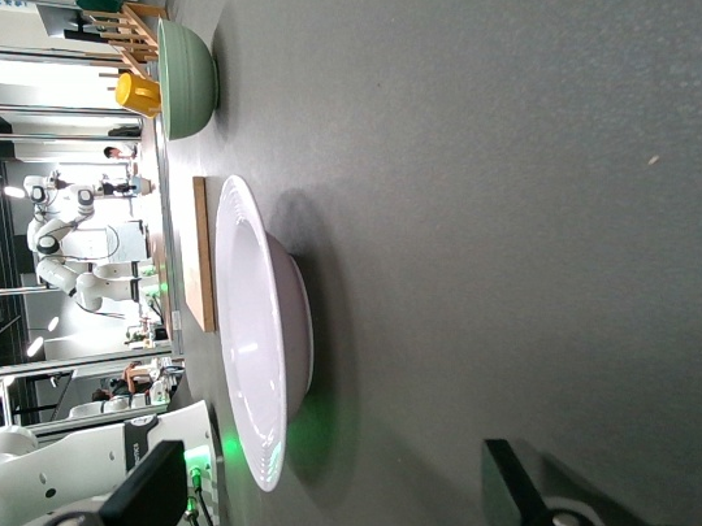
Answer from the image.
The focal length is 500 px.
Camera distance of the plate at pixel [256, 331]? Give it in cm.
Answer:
41.1 centimeters from the camera.
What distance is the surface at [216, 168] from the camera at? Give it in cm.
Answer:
Somewhere near 62.7 centimeters.
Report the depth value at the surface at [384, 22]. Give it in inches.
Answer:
That's 8.2 inches.
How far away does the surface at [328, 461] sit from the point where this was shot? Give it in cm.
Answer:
Depth: 31.4 centimeters.
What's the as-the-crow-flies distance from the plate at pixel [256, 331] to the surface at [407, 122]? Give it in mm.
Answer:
I get 260 millimeters.
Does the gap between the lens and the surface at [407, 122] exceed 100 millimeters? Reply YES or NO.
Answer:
YES.
